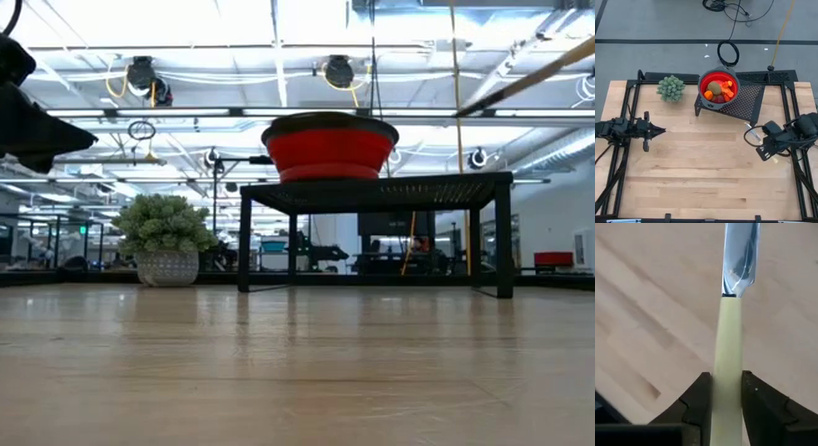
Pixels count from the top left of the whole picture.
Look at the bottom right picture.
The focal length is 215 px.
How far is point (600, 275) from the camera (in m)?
0.37
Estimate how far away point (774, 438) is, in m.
0.06
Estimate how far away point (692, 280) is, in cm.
32.2
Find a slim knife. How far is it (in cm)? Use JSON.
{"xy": [729, 349], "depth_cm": 10.1}
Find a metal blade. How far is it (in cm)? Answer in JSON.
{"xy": [742, 255], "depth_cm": 10.0}
